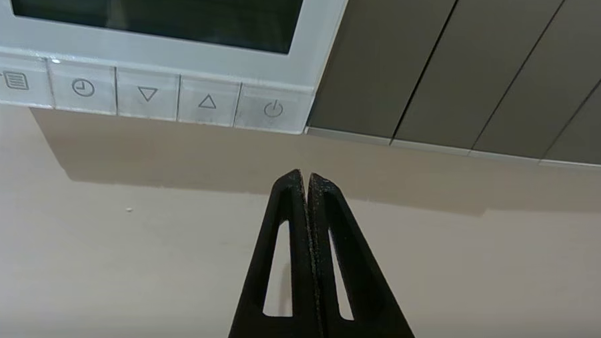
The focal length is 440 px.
Say which is more distant from the camera: the point at (195,317) or the point at (564,79). Answer in JSON. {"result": "point at (195,317)"}
what is distance of the power key located at (273,109) to the camera
Give it in cm. Answer in JSON. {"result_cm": 12.4}
What's the camera's distance to the point at (443,203)? Give it in cm. Answer in JSON. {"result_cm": 19.2}
What distance separates the point at (348,46) from the camera? Give it in cm. Answer in JSON. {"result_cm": 11.8}
In three-dimensional space, how far apart are the point at (564,79) and the power key located at (273,109)? Give it in cm. Answer in JSON. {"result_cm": 8.8}
Is the camera more than 6 centimeters away from the point at (444,19)? Answer in JSON. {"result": true}
What distance separates the point at (195,317) from the point at (443,203)? Give it in cm. Answer in JSON. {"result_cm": 14.2}
Tell me the distance between the camera and the point at (241,43). Give it in cm. Answer in JSON. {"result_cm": 10.9}
